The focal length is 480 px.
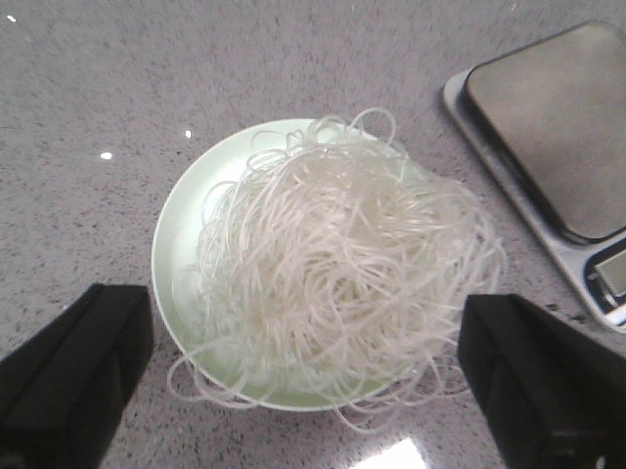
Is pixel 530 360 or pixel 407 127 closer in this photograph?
pixel 530 360

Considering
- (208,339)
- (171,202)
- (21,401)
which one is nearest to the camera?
(21,401)

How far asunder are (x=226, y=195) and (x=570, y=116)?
0.236m

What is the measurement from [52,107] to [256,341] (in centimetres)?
22.7

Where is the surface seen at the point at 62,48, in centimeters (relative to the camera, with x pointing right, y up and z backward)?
(-19.2, 12.6, -37.0)

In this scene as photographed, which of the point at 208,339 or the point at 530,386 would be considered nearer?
the point at 530,386

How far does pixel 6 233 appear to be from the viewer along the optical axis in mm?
311

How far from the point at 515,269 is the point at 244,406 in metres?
0.193

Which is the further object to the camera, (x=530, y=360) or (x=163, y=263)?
(x=163, y=263)

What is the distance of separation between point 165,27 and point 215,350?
256 mm

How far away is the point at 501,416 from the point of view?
8.5cm

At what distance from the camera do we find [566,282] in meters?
0.317

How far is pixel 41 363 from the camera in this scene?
0.256ft

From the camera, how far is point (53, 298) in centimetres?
29.7

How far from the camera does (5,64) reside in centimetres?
36.1

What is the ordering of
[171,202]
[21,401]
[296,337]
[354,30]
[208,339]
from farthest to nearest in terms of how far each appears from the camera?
1. [354,30]
2. [171,202]
3. [208,339]
4. [296,337]
5. [21,401]

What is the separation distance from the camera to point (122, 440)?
0.270 metres

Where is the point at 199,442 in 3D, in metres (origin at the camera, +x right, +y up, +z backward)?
(-0.064, -0.129, -0.271)

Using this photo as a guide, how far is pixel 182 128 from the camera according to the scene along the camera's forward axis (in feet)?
1.132

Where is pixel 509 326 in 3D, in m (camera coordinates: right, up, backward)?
(0.037, -0.022, -0.091)

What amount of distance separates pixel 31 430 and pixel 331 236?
0.181 meters

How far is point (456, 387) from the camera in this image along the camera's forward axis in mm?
289

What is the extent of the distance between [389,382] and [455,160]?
0.164 metres
